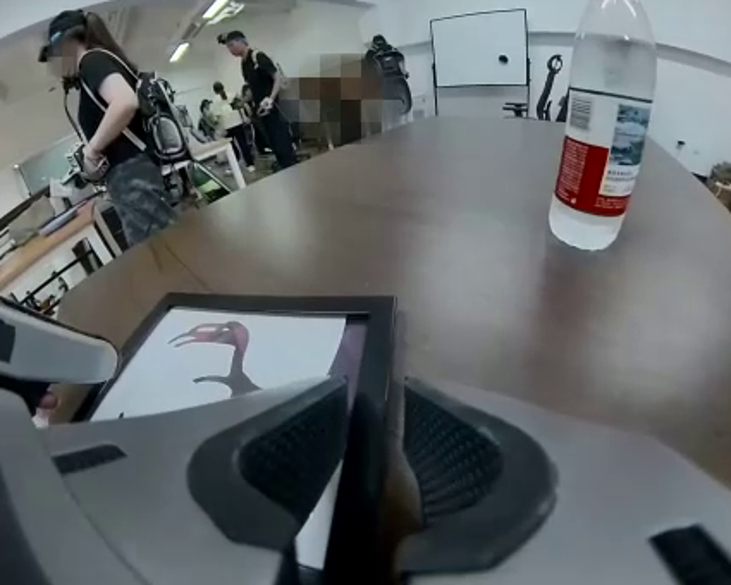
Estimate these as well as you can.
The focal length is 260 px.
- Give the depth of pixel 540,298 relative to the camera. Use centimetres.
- 15.6 cm.
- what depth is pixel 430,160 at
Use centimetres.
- 40.1 cm.
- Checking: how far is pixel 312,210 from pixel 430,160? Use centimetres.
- 23.4 cm.
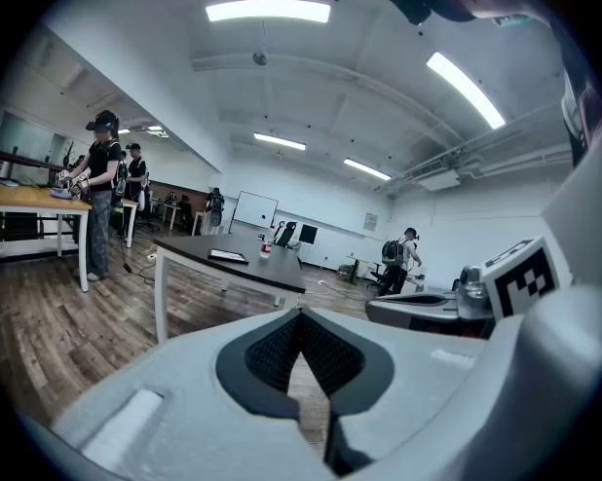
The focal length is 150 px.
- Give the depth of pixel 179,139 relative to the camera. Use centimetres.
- 209.8 cm.
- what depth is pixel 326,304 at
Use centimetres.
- 233.5 cm.
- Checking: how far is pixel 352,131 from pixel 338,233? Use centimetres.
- 291.8 cm.
